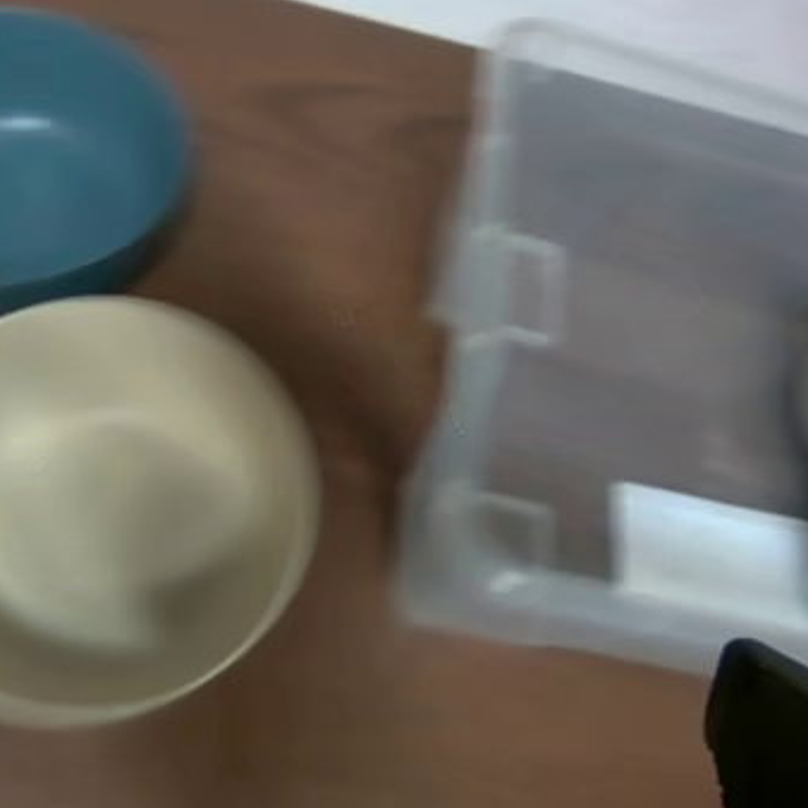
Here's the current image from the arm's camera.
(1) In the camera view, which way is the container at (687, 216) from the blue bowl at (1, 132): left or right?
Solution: Right
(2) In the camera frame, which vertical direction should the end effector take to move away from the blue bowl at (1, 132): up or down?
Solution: Down
